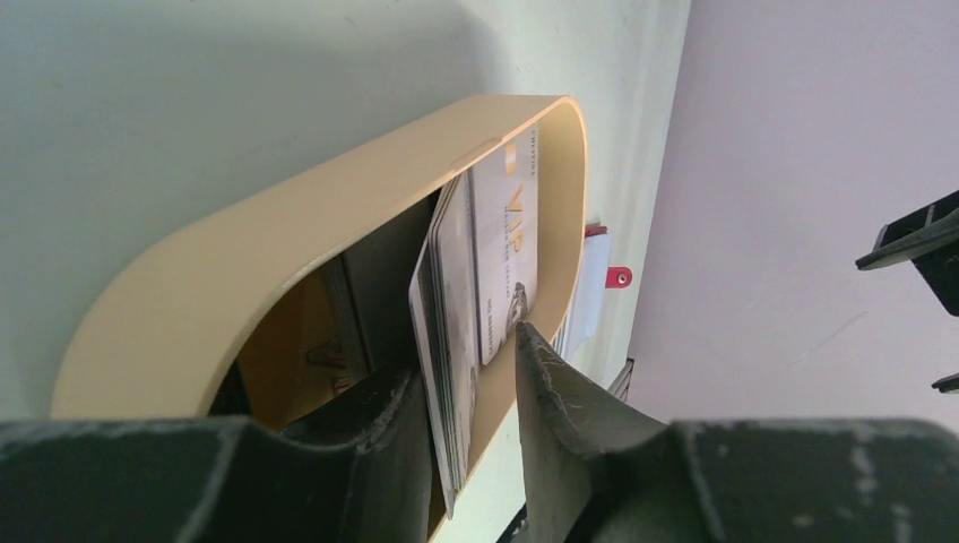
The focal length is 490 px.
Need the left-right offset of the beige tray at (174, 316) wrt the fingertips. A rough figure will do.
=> That's 5 cm left.
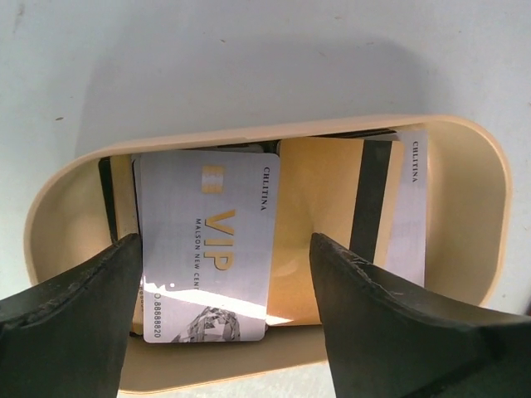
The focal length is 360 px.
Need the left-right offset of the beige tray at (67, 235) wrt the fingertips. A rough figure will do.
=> That's 7 cm left.
